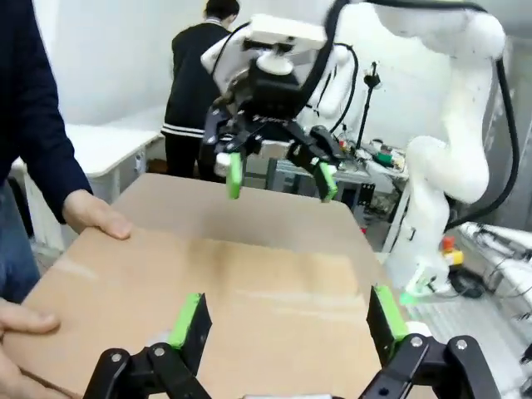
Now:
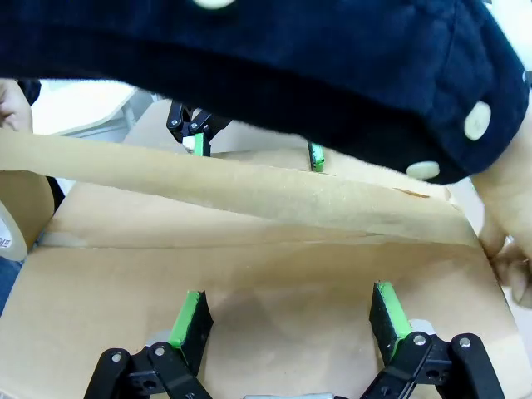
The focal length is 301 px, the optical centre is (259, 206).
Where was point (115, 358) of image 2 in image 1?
on the gripper
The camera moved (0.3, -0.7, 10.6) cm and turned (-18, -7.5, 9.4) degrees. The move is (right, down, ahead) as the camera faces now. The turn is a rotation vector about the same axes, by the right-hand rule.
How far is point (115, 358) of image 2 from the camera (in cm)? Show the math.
Same point in image 1: it moves with the camera, so can't triangulate
Depth ≈ 9.7 cm
